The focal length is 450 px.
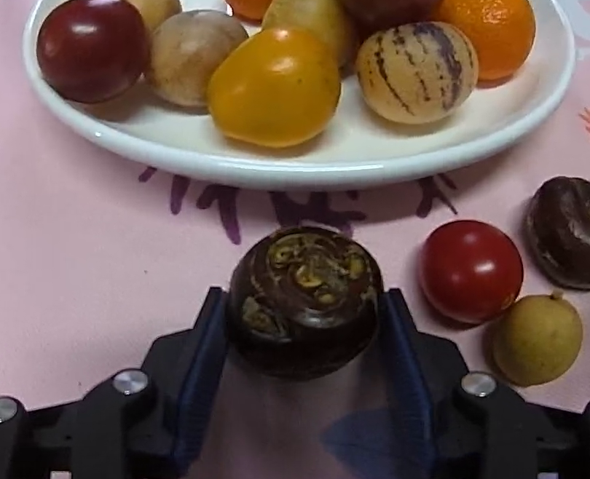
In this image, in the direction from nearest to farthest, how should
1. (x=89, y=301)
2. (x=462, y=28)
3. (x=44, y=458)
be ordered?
(x=44, y=458), (x=89, y=301), (x=462, y=28)

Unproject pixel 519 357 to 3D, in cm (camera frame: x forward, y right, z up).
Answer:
(10.5, 5.9, -3.3)

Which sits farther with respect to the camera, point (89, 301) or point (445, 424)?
point (89, 301)

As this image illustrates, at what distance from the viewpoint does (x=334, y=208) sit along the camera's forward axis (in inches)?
5.79

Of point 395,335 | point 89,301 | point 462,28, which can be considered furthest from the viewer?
point 462,28

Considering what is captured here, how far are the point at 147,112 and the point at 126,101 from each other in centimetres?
1.1

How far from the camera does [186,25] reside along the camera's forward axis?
0.464 ft

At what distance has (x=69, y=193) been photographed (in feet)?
0.489

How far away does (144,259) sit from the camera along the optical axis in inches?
5.37

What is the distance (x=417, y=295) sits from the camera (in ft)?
0.432

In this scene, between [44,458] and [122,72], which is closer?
[44,458]

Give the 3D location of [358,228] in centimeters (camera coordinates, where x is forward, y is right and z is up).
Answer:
(14.4, 2.0, 0.4)

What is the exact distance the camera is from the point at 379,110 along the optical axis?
0.476 ft

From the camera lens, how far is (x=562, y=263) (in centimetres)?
12.3

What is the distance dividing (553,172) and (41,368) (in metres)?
0.197

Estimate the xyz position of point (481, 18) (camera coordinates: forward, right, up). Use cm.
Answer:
(14.5, 7.1, 8.2)

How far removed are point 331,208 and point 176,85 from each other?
0.068 m

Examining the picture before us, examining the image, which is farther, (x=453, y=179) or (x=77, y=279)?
(x=453, y=179)

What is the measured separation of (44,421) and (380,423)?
0.274 feet

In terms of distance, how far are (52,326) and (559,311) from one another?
146 millimetres

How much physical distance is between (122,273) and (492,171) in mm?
136

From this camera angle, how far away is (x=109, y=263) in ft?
0.444

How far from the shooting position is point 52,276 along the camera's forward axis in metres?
0.132
